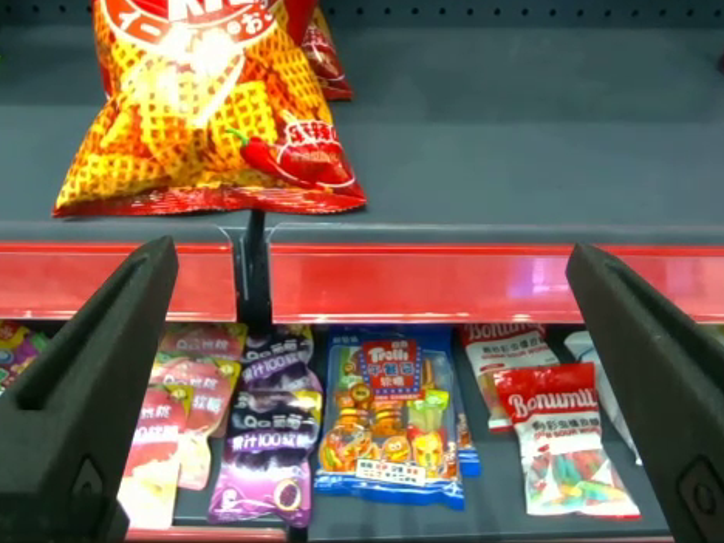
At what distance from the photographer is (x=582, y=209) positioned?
0.901 feet

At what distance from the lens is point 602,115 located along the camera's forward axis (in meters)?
0.348

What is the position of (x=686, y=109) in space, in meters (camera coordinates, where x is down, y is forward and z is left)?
(-0.113, 0.361, -0.225)

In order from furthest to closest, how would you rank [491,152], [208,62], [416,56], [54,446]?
[416,56] → [491,152] → [208,62] → [54,446]

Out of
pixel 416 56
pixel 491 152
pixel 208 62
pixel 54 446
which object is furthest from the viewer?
pixel 416 56

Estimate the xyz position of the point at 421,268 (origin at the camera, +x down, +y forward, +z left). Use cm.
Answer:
(-0.2, 25.8, -3.0)

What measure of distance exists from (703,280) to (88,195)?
0.317 metres

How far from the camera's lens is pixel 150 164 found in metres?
0.227

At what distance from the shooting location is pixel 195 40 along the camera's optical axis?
0.218 metres

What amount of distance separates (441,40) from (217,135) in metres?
0.267

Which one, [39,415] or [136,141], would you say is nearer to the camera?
[39,415]

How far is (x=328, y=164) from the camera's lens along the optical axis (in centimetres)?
24.1

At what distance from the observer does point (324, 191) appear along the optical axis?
0.248 m

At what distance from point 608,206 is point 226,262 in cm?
20.3

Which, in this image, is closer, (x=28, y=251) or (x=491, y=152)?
(x=28, y=251)

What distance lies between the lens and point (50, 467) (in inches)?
2.48

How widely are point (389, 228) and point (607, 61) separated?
0.280 meters

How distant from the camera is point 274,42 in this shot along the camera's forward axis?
0.231m

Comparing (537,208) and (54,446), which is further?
(537,208)

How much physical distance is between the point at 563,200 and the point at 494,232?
5.2 centimetres

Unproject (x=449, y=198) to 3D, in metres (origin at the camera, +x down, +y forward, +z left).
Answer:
(-0.039, 0.273, -0.046)

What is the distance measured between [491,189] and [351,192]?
0.083m

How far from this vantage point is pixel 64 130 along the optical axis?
0.301 m
